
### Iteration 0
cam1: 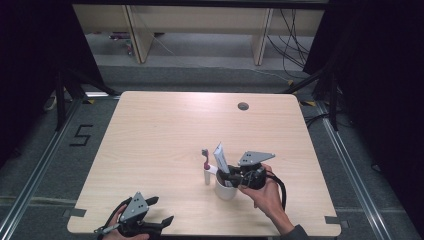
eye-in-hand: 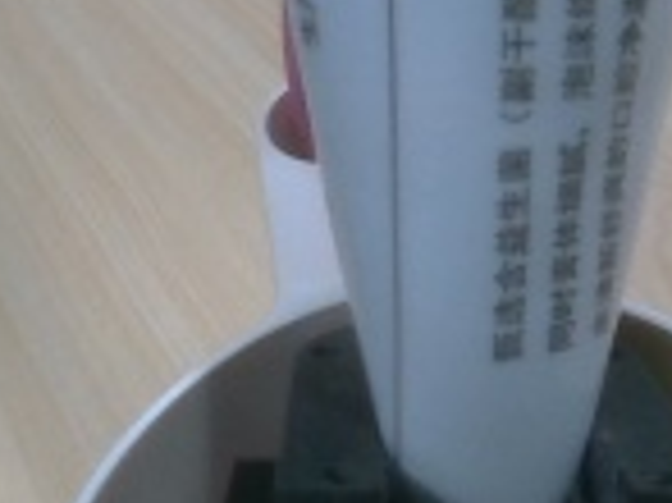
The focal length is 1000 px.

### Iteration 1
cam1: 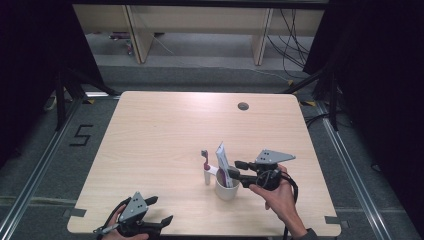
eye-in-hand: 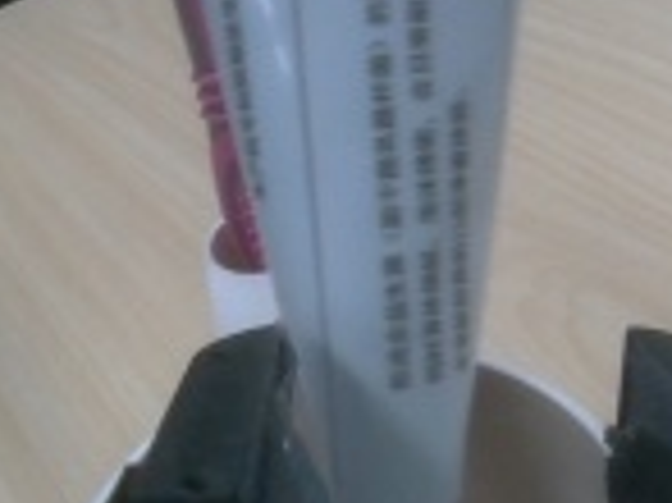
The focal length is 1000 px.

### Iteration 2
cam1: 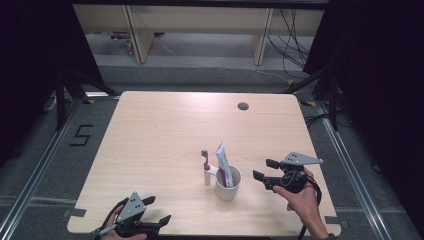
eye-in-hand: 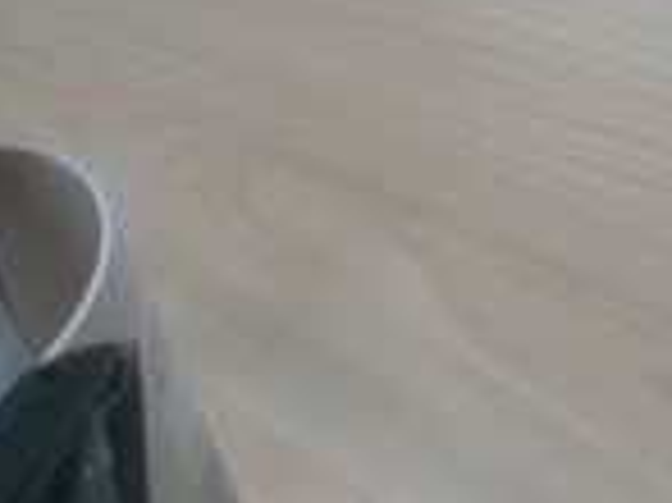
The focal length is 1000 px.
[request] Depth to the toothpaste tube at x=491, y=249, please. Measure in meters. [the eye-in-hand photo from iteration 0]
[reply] 0.062
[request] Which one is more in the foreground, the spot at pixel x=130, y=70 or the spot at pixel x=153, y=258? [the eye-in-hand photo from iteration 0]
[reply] spot at pixel x=153, y=258
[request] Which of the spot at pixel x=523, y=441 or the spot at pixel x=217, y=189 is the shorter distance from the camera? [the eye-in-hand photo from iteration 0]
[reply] spot at pixel x=523, y=441
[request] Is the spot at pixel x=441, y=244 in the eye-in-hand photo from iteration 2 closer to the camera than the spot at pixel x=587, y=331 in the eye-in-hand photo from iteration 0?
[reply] nope
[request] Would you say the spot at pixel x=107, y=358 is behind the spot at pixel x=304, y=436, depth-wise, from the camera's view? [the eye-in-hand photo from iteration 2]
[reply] nope
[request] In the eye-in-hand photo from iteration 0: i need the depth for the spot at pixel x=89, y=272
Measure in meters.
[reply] 0.261
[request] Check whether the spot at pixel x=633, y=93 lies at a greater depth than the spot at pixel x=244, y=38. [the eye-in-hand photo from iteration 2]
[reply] nope
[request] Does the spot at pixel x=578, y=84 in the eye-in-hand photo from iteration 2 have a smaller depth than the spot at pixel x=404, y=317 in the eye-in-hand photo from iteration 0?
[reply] nope
